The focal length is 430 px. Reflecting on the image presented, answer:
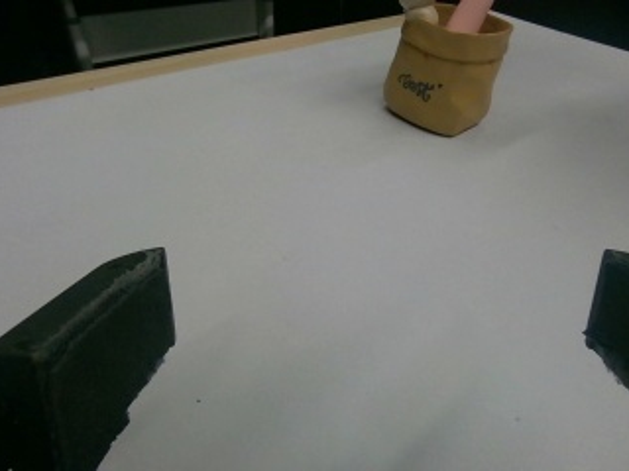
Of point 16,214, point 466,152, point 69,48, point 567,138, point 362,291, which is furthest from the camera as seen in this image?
point 69,48

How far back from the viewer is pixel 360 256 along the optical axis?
22.4cm

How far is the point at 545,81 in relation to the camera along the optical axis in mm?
440

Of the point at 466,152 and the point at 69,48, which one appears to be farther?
the point at 69,48

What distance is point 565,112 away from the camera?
38.1 centimetres

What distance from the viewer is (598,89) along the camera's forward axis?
434 millimetres

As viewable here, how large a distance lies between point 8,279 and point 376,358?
0.169 m

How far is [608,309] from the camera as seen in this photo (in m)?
0.075

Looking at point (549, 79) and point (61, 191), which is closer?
point (61, 191)

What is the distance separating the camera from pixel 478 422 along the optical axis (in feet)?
0.518

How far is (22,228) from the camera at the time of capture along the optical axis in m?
0.227

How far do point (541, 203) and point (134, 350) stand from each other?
26.7cm

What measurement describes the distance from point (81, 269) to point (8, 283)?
2.9 centimetres

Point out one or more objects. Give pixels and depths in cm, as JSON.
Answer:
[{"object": "pouch", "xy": [447, 83], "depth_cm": 30.0}]

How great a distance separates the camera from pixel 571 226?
25.3cm

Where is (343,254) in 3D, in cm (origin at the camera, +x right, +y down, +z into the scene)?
(1.5, 1.0, 22.4)

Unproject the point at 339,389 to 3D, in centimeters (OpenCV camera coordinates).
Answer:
(1.0, 6.0, 16.7)

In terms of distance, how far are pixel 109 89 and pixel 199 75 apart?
0.251ft
